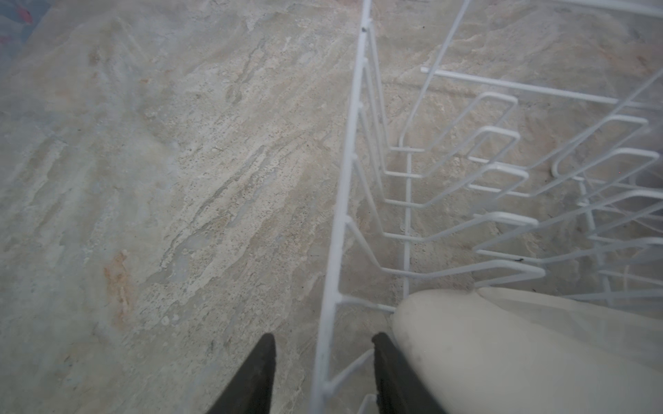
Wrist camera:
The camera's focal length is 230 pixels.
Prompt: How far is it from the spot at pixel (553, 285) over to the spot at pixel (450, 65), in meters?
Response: Best guess: 0.238 m.

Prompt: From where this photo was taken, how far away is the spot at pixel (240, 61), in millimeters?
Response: Maybe 266 mm.

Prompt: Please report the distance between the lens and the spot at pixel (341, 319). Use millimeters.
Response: About 180 mm.

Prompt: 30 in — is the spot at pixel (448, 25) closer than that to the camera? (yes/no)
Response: yes

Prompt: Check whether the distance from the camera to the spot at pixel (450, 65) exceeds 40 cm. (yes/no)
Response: no

